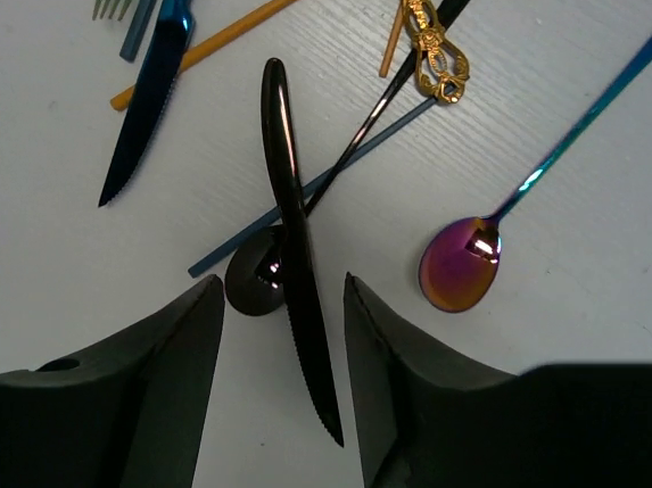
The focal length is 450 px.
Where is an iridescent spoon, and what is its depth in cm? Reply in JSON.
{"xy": [459, 263], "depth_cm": 22.6}
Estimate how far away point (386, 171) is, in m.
0.241
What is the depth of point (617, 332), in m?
0.240
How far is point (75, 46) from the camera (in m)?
0.253
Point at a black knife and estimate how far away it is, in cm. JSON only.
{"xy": [280, 148], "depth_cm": 24.0}
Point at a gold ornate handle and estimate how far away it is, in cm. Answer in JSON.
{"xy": [427, 32], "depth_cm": 21.9}
